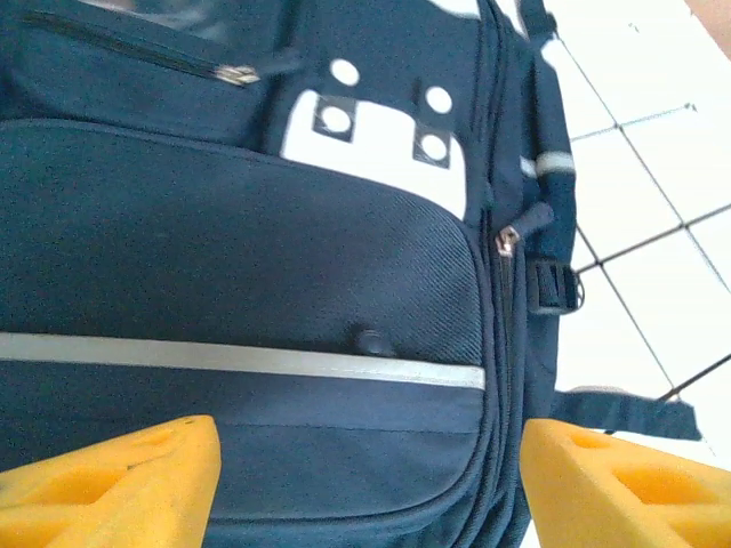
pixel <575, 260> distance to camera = 32.4 cm
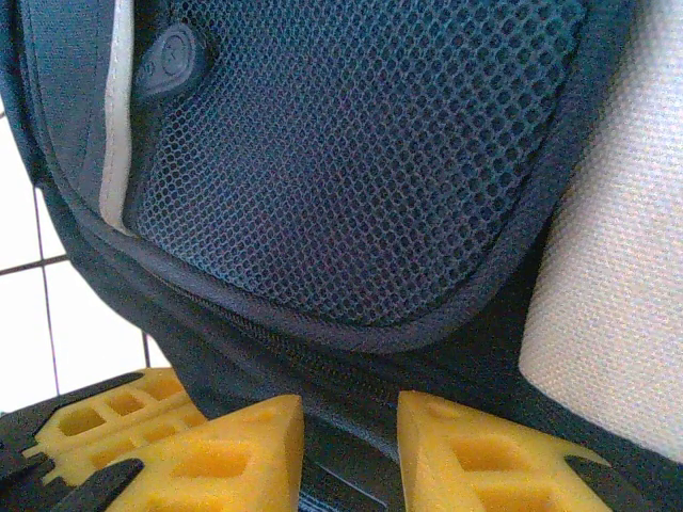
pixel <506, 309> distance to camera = 7.6 cm
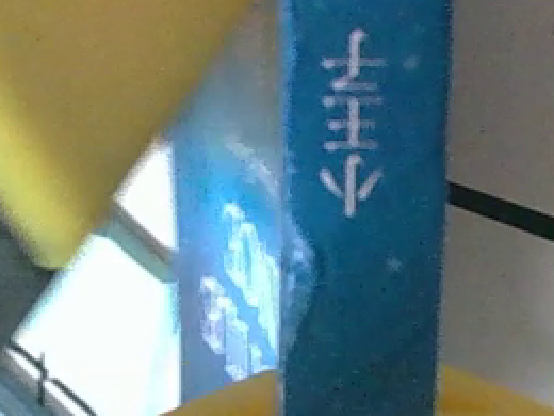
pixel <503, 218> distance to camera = 14.1 cm
